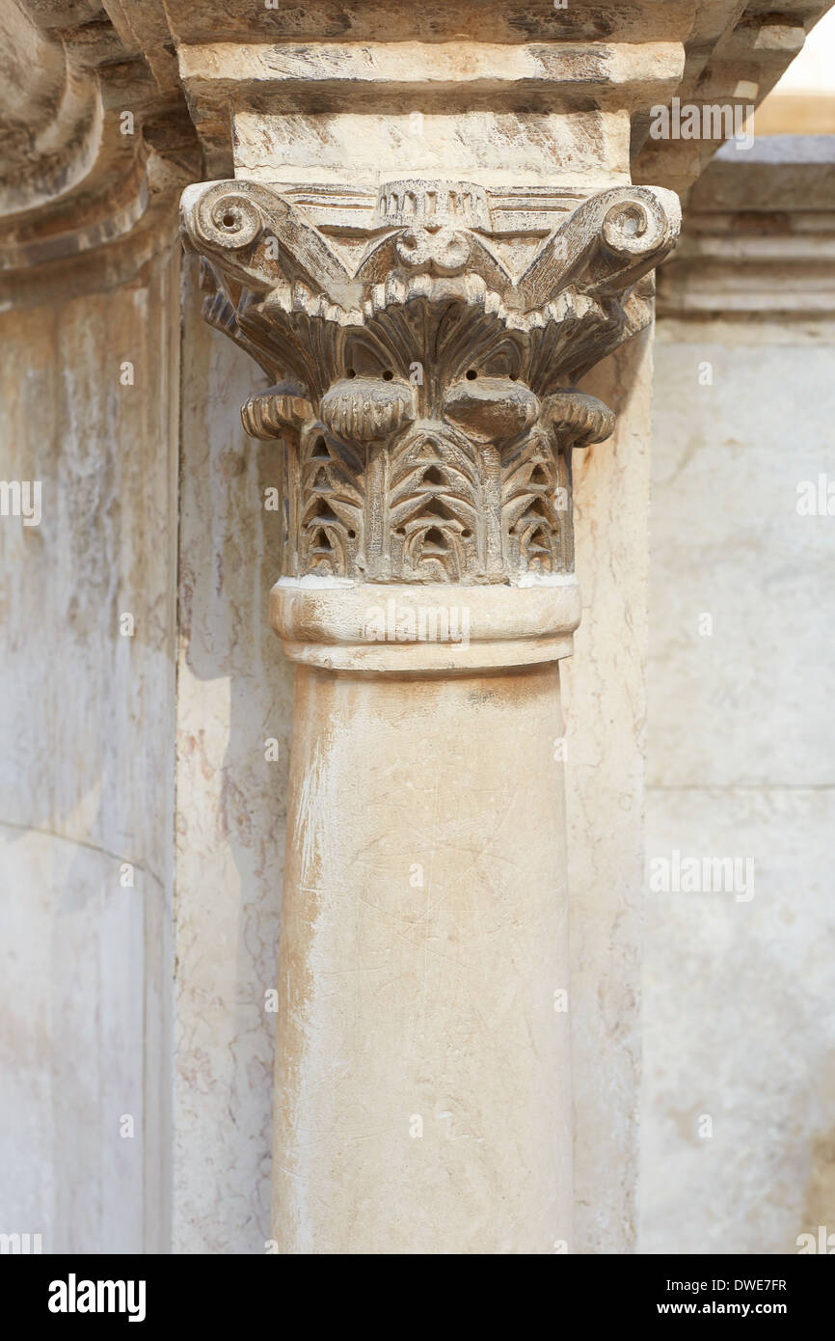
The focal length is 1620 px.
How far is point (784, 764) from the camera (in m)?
2.297
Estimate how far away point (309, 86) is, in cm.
151.2
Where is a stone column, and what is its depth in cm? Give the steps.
Pixel: (425, 687)
Opposite edges: (425, 179), (425, 1250)
Size in the image = 1250 - 179 = 1071 px
Physical size ≈ 106.0 cm
Depth = focal length × physical size / size in the image = 1620 × 106.0 / 1071 = 160.3 cm
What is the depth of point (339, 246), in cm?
153.6
